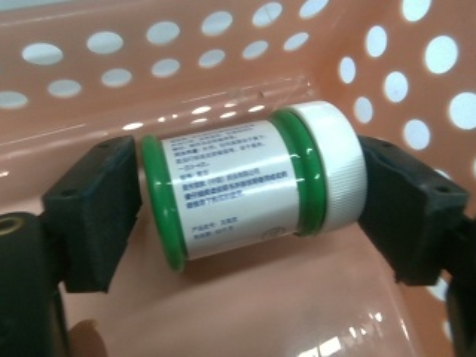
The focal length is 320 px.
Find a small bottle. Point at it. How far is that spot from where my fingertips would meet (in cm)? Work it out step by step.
Where the fingertips would meet: at (239, 164), depth ≈ 10.8 cm
Small bottle: at (256, 182), depth ≈ 8.4 cm
Ahead = object depth − fingertip depth = 8.4 − 10.8 = -2.4 cm
Right of the fingertips ≈ 0.3 cm
Down from the fingertips ≈ 0.5 cm
Distance = √(ahead² + right² + down²) = √((-2.4)² + 0.3² + 0.5²) = 2.5 cm
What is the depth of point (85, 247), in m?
0.067
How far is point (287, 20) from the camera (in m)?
0.096
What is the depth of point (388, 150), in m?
0.081
